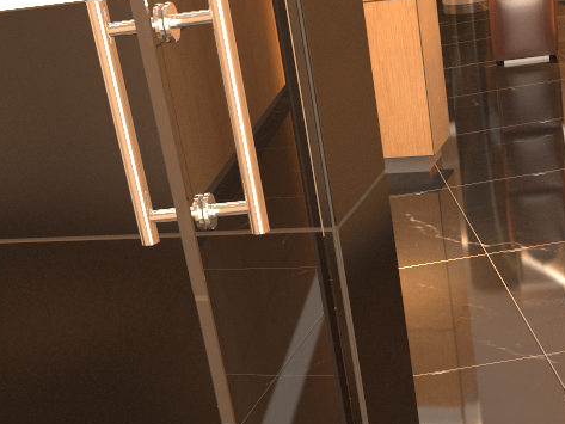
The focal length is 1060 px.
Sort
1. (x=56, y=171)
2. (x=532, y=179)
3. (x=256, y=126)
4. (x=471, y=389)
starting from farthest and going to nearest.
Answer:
(x=532, y=179) → (x=471, y=389) → (x=56, y=171) → (x=256, y=126)

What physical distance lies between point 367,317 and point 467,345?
1382 mm

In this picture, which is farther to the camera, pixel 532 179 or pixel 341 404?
pixel 532 179

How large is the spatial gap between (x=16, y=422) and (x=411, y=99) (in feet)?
11.0

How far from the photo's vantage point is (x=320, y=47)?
2174 millimetres

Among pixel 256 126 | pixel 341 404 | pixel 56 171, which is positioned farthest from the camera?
pixel 56 171

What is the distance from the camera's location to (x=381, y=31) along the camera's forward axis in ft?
18.1

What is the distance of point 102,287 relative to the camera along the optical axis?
248 cm

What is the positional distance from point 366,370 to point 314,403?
1.45ft

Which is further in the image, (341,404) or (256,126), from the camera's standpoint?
(341,404)

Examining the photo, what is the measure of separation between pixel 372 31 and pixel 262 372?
4.16 metres

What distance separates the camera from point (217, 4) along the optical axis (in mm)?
1289

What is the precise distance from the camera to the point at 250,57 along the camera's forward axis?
1.73m

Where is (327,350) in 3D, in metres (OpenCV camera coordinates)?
(0.09, 0.28, 2.14)

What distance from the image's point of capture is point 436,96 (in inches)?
225

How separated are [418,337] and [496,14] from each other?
465cm

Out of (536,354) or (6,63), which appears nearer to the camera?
(6,63)

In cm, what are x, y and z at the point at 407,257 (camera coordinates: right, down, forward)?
(55, 20, 458)

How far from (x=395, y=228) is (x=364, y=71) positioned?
2571 mm

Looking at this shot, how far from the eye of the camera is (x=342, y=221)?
2273 millimetres

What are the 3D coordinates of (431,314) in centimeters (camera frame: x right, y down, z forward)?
(57, 39, 398)

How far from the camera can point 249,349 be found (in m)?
1.52

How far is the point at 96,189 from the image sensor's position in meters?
2.39
